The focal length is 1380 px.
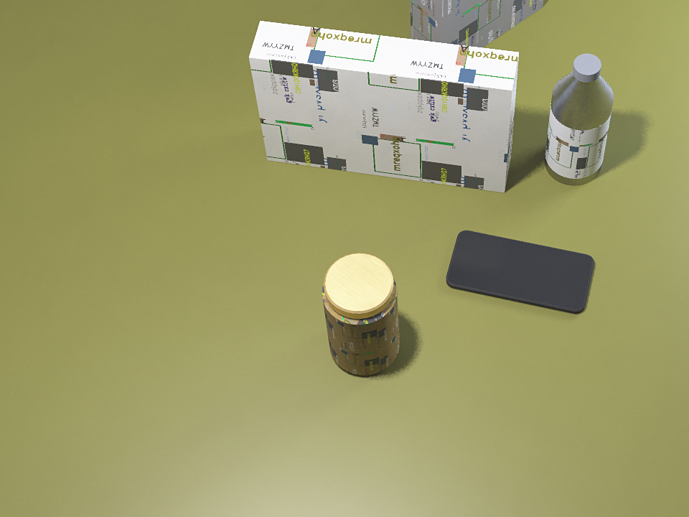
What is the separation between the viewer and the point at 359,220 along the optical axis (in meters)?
1.637

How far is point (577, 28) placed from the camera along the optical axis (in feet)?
5.807

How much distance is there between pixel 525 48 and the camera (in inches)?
69.21

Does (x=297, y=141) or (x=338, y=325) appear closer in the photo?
(x=338, y=325)

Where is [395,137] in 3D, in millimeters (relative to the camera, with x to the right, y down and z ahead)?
(59, -140, 1594)

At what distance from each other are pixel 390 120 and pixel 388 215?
12.7 centimetres

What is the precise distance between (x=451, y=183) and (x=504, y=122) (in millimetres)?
146

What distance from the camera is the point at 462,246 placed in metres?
1.600

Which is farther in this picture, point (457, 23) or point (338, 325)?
point (457, 23)

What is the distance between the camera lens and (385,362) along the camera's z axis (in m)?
1.516

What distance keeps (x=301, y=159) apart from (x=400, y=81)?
0.215 m

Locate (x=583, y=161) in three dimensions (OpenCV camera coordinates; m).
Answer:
(0.278, -0.113, 1.602)

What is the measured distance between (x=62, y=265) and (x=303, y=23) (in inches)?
17.94

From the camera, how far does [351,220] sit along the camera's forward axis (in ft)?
5.375

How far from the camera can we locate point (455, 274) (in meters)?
1.582

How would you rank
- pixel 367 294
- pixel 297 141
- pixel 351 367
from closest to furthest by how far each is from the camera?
pixel 367 294
pixel 351 367
pixel 297 141

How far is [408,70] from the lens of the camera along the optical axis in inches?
58.99
